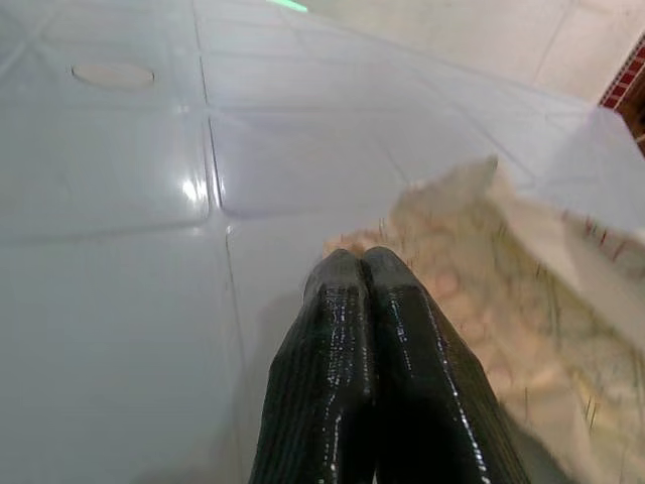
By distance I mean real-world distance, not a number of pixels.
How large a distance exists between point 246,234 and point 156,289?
0.134ft

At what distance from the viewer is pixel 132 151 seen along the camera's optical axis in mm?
184

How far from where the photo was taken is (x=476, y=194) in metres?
0.130

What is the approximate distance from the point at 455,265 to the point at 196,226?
0.092 meters

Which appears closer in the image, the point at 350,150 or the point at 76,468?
the point at 76,468

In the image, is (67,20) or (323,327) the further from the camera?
(67,20)

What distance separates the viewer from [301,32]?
0.461m

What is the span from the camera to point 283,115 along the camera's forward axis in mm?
256

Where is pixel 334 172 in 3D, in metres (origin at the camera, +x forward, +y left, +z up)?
(0.210, -0.006, 0.034)

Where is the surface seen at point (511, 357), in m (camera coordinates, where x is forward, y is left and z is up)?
(0.111, -0.052, -0.032)

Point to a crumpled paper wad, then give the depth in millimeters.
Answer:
[504,271], 124 millimeters

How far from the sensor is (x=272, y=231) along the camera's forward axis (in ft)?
0.518

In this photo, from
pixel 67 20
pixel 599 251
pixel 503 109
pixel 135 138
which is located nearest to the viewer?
pixel 599 251

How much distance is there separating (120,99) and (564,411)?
0.791 ft

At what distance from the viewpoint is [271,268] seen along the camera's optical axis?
0.464ft

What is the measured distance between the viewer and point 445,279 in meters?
0.129

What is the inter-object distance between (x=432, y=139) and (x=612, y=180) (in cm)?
14.9

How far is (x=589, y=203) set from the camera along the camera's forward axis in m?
0.267
